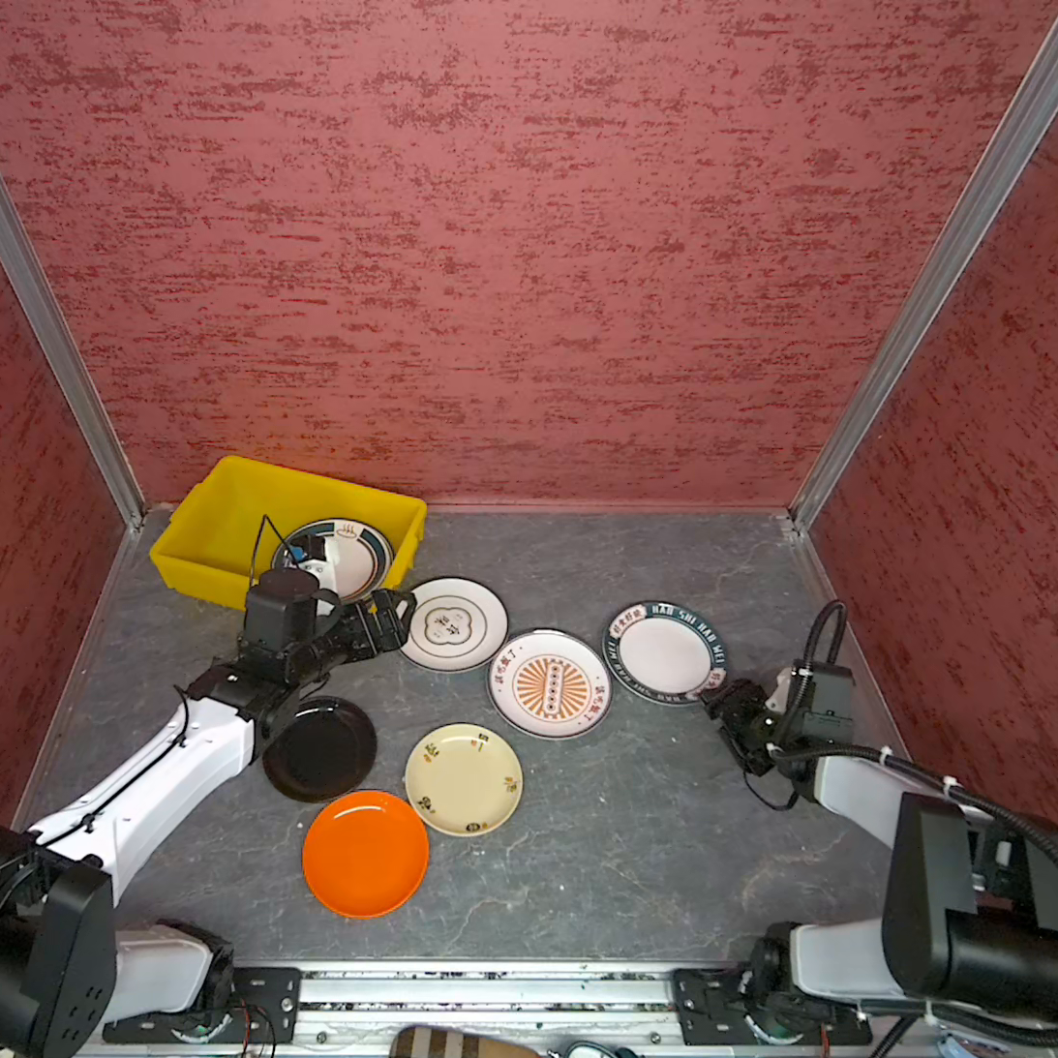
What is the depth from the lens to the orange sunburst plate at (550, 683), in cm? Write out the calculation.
Edges: (487, 683), (612, 683)
True size: about 17.9 cm
Size in the image = 612 - 487 = 125 px
Focal length: about 700 px
Distance = focal length * true size / size in the image = 700 * 17.9 / 125 = 100.2 cm
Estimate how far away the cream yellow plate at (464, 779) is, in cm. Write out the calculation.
Edges: (403, 779), (524, 779)
True size: about 15.8 cm
Size in the image = 524 - 403 = 121 px
Distance = focal length * true size / size in the image = 700 * 15.8 / 121 = 91.4 cm
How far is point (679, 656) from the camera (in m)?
1.073
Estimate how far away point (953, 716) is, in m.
0.921
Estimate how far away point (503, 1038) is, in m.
0.742
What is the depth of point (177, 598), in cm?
112.0
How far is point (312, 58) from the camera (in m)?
0.757
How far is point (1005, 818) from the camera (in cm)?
48.9
